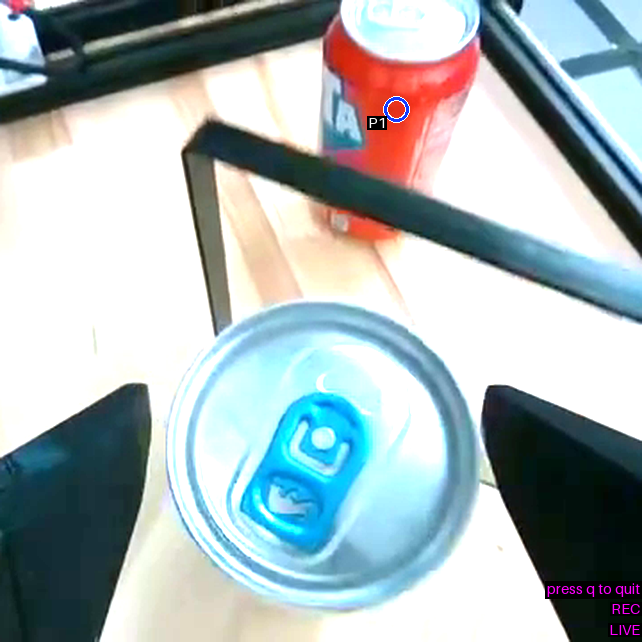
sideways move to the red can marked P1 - right by 3.9 cm
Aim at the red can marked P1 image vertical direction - up
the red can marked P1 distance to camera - 23.7 cm
